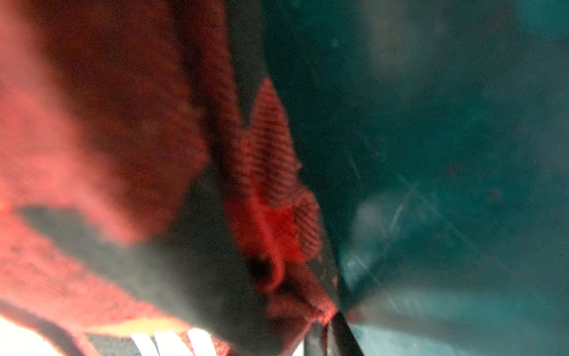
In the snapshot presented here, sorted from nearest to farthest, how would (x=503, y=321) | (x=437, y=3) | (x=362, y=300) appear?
(x=437, y=3)
(x=503, y=321)
(x=362, y=300)

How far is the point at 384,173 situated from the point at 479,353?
6.1cm

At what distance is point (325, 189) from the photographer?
0.207ft

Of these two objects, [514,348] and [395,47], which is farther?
[514,348]

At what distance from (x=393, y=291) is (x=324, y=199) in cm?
3.5

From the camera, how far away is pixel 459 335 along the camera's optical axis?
0.07 meters

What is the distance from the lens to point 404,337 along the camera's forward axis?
0.269 feet

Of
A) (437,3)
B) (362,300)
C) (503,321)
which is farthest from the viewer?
(362,300)

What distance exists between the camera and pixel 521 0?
31 millimetres

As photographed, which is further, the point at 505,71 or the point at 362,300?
the point at 362,300

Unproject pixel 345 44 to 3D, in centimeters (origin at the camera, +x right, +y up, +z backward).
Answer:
(1.1, 2.2, -4.4)

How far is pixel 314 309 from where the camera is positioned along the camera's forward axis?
77mm

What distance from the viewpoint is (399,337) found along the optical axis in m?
0.08

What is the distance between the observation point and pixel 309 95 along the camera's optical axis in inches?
2.03

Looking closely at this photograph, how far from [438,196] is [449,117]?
0.052 ft

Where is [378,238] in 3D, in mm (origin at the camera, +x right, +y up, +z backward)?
(25, -15, -64)

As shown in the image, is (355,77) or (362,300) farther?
(362,300)

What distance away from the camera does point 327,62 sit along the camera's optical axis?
4.7cm

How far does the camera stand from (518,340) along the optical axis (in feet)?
0.20

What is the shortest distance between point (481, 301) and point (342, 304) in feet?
0.14

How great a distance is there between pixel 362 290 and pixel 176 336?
86 mm

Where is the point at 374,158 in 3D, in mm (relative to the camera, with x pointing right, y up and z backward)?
(19, 4, -52)

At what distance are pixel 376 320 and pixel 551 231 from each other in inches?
2.25
